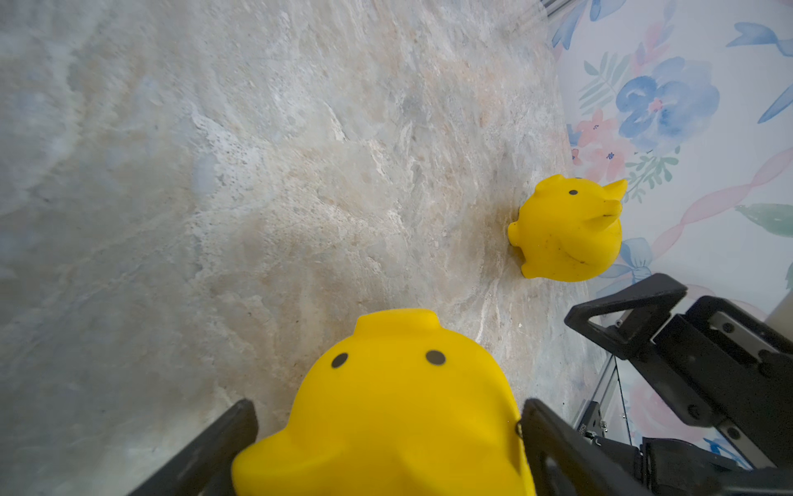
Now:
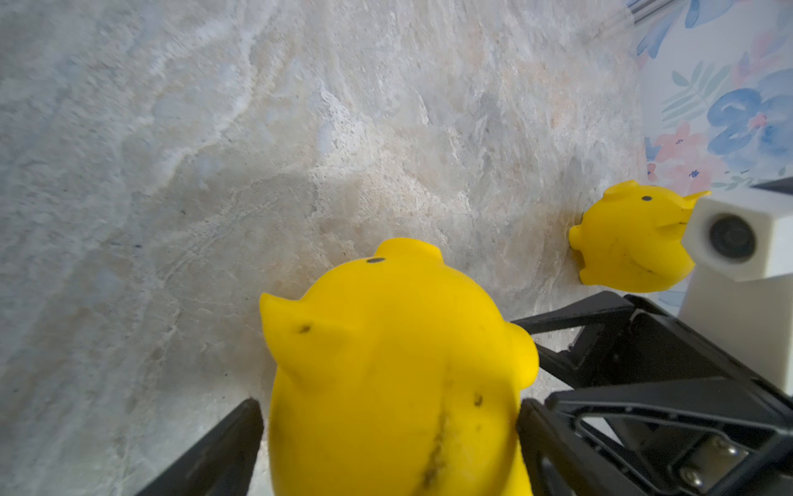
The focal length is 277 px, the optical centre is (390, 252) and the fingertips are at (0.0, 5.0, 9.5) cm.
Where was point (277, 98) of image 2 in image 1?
[124, 132]
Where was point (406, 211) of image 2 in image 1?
[327, 245]
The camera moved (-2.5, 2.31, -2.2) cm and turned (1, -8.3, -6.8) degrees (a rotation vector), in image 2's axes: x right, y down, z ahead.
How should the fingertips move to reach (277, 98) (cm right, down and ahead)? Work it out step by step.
Match in image 1: (124, 132)
Lens distortion: small
With the camera's turn undone = (124, 132) rotated by (-1, 8.3, 6.8) degrees = (207, 126)
Shift in x = 207 - 277 = -70 px
Pixels from centre = 207 - 390 = -183 px
Depth = (focal length * move right - pixels from centre * move ahead) / shift = (277 * (-2.5) - (-183) * (-2.2)) / (-70) = (-692.5 - 402.6) / (-70) = -1095.1 / (-70) = 15.6 cm
Right of the camera ≈ -6.4 cm
Down from the camera ≈ -8.1 cm
From the fingertips = (right, down, depth) - fingertips = (-6.4, -8.1, 15.6) - (0.0, 5.0, 9.5) = (-6.4, -13.1, 6.1) cm
Would the fingertips close on that exact spot? no
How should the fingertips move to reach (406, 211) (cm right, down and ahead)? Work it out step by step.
Match in image 1: (327, 245)
Lens distortion: small
With the camera's turn undone = (327, 245) rotated by (-1, 8.3, 6.8) degrees = (369, 245)
Shift in x = 369 - 406 = -37 px
Pixels from centre = 369 - 390 = -21 px
Depth = (focal length * move right - pixels from centre * move ahead) / shift = (277 * (-2.5) - (-21) * (-2.2)) / (-37) = (-692.5 - 46.2) / (-37) = -738.7 / (-37) = 20.0 cm
Right of the camera ≈ 1.1 cm
Down from the camera ≈ -2.7 cm
From the fingertips = (right, down, depth) - fingertips = (1.1, -2.7, 20.0) - (0.0, 5.0, 9.5) = (1.1, -7.7, 10.5) cm
Would the fingertips close on that exact spot? no
